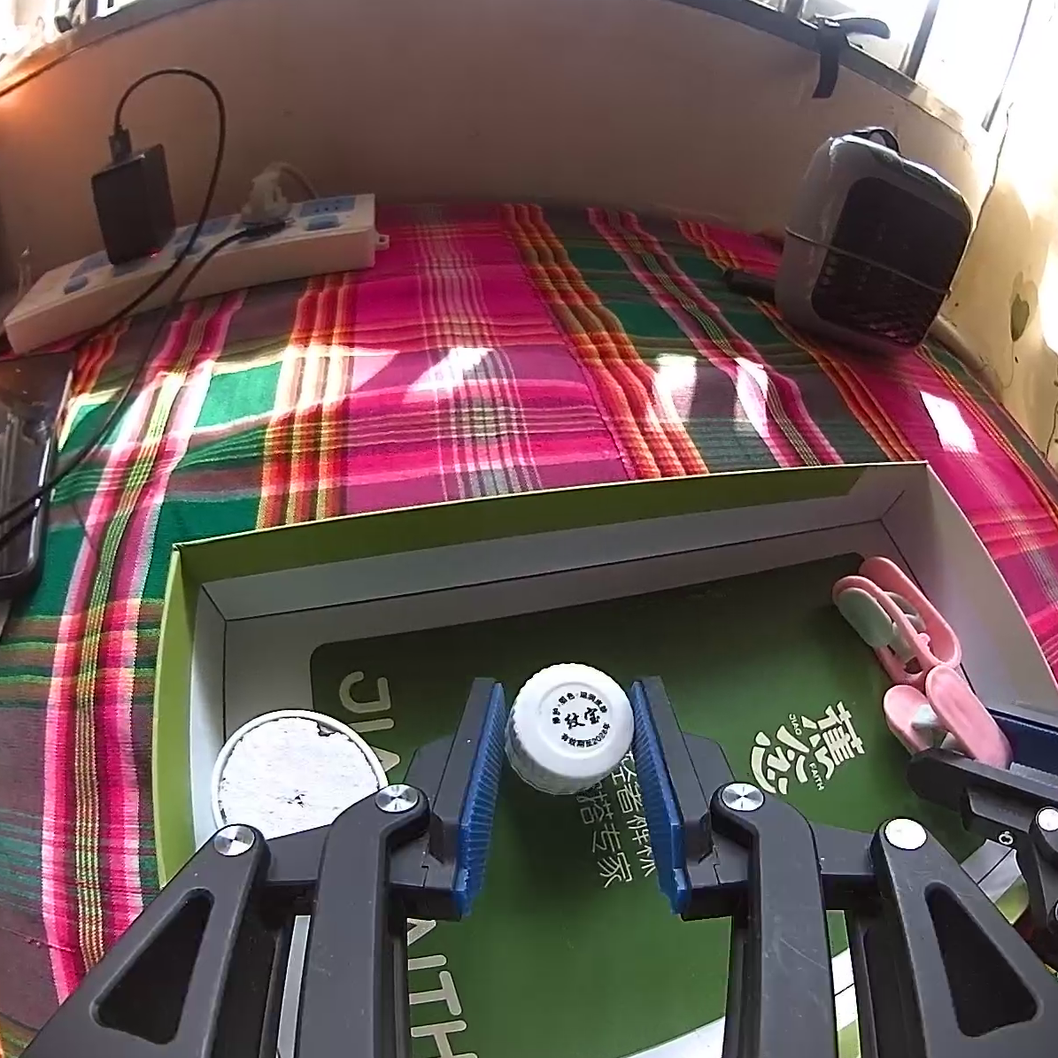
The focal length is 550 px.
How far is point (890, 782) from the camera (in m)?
0.133
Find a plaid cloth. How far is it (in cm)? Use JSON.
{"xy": [476, 377], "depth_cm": 21.0}
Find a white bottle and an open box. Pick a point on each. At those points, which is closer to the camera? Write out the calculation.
White bottle: pixel (569, 737), depth: about 11.1 cm
Open box: pixel (901, 505), depth: about 18.5 cm
Comparison: 11.1 < 18.5
Closer to the camera: white bottle
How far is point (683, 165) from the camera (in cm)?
35.6
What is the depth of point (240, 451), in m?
0.168
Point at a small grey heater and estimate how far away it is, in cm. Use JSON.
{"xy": [875, 240], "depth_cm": 23.6}
